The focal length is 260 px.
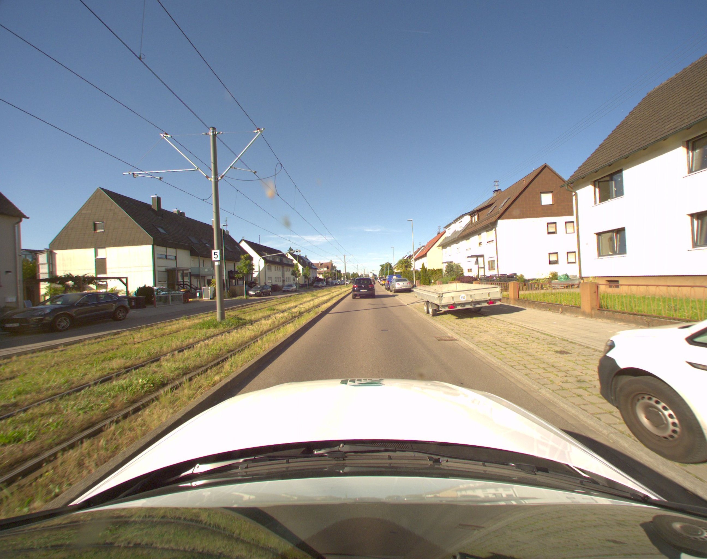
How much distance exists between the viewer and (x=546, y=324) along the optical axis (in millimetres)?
7035

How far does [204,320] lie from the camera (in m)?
10.8

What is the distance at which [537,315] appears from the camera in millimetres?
8304

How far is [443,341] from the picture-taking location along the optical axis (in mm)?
6260

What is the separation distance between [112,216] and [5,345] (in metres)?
26.0

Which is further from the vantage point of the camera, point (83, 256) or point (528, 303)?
point (83, 256)

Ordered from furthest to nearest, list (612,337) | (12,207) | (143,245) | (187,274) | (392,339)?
(187,274), (143,245), (12,207), (392,339), (612,337)

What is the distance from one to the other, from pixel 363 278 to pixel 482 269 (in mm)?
14028

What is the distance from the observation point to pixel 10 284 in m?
16.9

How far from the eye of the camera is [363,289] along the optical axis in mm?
19858

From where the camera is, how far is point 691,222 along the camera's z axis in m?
9.87

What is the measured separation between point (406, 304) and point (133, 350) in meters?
12.0

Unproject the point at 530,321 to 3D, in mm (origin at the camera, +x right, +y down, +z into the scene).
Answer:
(4941, 1232, 7579)

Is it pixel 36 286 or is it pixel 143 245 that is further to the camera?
pixel 143 245

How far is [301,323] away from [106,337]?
6.12m

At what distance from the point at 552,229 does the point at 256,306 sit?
2576 cm

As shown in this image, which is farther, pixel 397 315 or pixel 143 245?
pixel 143 245

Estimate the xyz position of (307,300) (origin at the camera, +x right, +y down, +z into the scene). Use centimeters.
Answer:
(-398, 172, 2062)

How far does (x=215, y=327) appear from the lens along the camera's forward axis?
9.09 m

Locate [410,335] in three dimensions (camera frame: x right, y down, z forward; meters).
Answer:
(1.40, 1.52, 7.11)

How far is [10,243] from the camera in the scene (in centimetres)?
1696

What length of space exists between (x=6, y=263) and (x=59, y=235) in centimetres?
1580

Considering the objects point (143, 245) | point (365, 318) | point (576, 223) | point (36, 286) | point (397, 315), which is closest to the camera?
point (365, 318)
